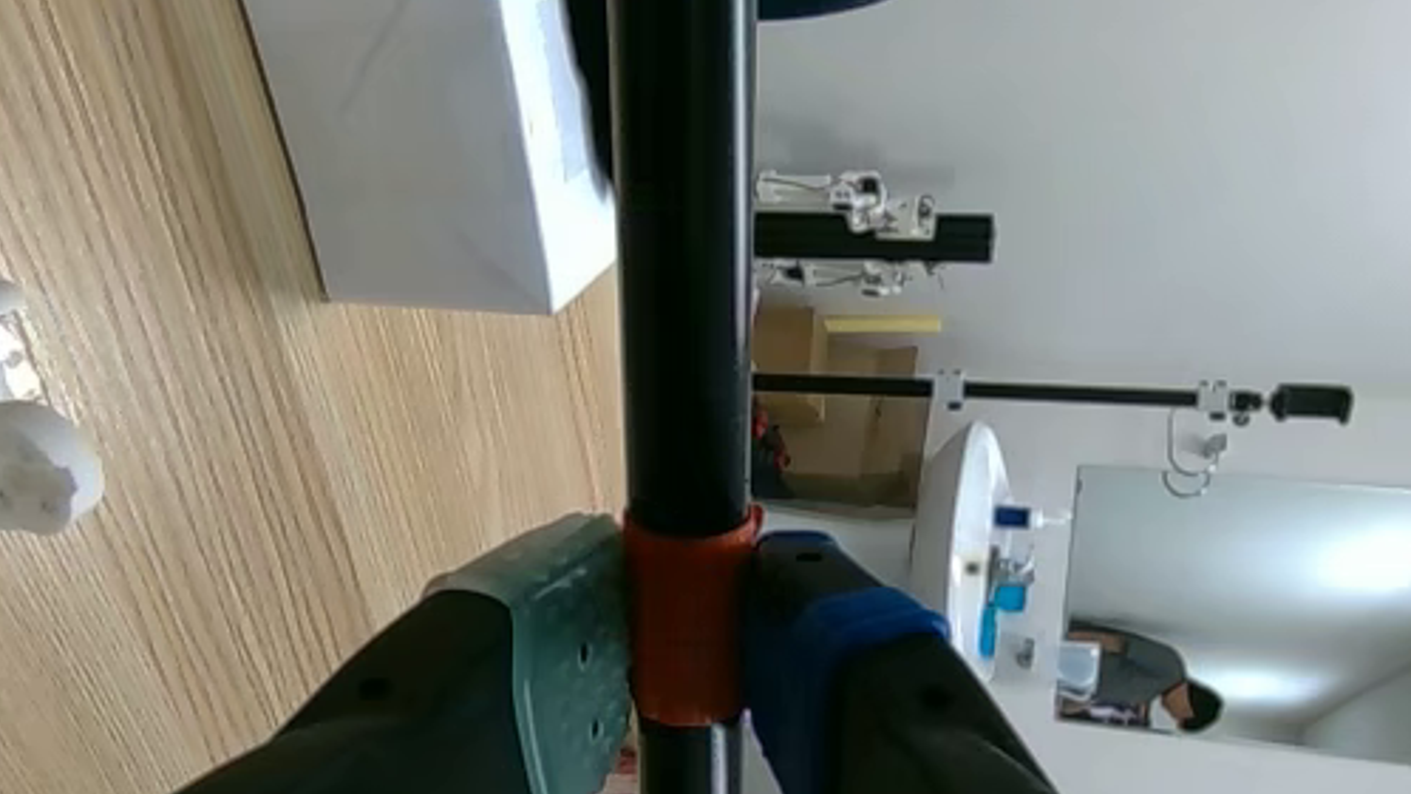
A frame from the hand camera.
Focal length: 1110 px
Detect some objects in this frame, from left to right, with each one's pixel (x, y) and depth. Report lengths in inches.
1. cardboard box: [783, 338]; 90.8 in
2. white plastic part: [865, 205]; 69.9 in
3. white plastic part: [871, 279]; 79.4 in
4. white plastic part: [950, 384]; 49.0 in
5. white sink: [961, 486]; 85.0 in

